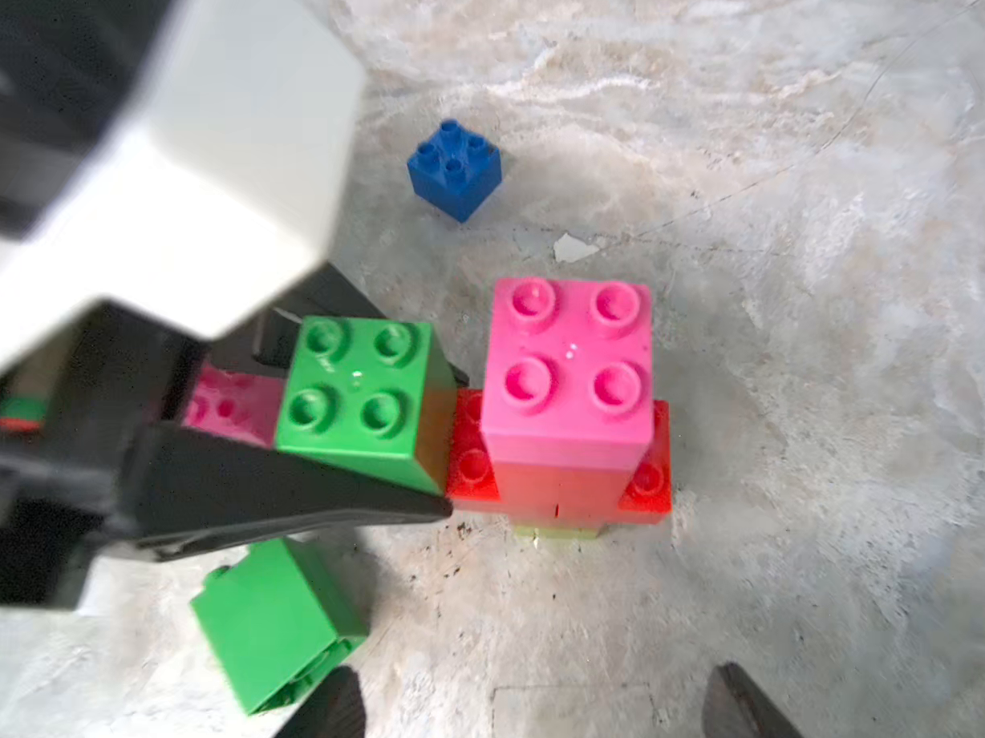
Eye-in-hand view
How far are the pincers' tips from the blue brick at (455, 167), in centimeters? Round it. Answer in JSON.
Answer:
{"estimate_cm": 21}
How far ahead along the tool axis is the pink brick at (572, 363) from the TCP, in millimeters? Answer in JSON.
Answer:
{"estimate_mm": 37}
